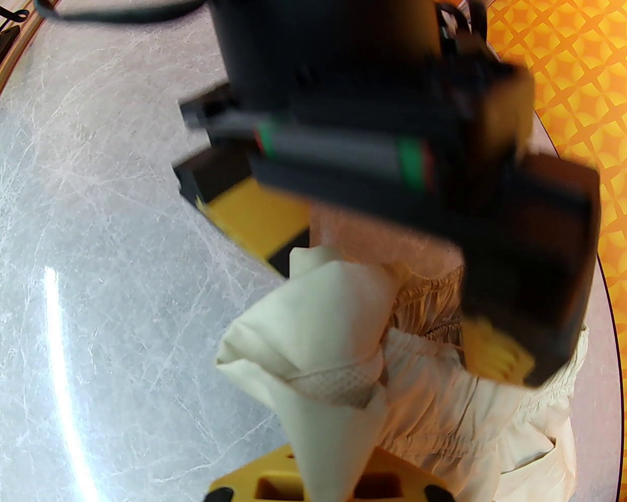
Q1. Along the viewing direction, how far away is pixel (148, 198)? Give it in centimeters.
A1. 18.4cm

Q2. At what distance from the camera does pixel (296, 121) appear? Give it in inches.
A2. 2.4in

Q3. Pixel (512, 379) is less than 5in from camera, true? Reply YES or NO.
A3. YES

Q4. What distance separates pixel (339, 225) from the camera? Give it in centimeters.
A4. 22.7cm

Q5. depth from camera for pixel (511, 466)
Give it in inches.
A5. 5.9in

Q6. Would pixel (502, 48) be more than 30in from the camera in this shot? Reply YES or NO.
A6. NO

